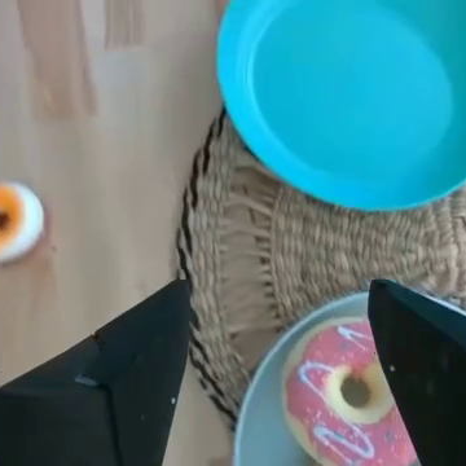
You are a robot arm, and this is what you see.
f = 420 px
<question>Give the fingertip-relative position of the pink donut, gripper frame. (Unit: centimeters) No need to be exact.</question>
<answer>right 4, down 11, forward 7</answer>
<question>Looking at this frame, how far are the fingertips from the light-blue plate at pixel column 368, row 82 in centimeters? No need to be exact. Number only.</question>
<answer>24</answer>
